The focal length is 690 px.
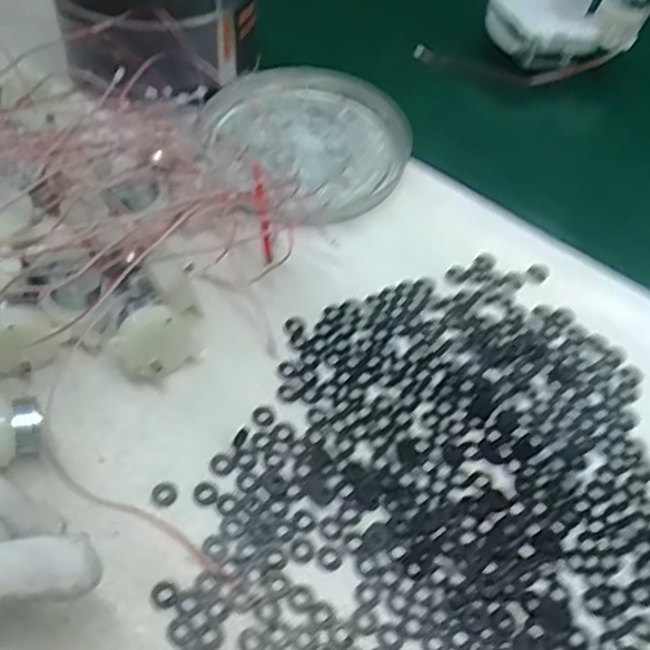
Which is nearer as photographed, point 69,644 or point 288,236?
point 69,644

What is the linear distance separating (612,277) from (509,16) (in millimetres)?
213

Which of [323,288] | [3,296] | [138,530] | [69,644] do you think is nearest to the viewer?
[69,644]

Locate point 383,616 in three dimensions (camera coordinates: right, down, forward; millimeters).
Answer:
(23, 114, 271)

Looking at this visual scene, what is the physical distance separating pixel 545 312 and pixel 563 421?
65 mm

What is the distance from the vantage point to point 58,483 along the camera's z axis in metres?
0.296

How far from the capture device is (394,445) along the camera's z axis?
0.316 m

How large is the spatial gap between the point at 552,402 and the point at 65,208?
25.6 centimetres

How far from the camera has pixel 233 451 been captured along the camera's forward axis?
30.7 cm

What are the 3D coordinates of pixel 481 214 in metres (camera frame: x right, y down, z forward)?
(0.092, -0.065, 0.406)

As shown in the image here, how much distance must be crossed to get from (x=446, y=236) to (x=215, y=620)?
236 mm

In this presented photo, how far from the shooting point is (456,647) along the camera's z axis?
26.5 cm

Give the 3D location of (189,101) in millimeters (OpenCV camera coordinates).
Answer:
(-81, -134, 413)

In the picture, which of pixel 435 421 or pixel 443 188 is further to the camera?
pixel 443 188

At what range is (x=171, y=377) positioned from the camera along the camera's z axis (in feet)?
1.080

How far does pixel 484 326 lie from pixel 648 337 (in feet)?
0.281

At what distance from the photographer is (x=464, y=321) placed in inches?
14.24

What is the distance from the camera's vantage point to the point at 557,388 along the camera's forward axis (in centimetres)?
34.0

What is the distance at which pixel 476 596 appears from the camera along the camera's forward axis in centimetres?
27.6

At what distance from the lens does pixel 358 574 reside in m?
0.280

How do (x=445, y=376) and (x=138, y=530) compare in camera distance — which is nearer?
(x=138, y=530)

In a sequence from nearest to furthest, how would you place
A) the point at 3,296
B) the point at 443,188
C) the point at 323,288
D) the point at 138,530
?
the point at 138,530 → the point at 3,296 → the point at 323,288 → the point at 443,188

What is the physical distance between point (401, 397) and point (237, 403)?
0.078 metres
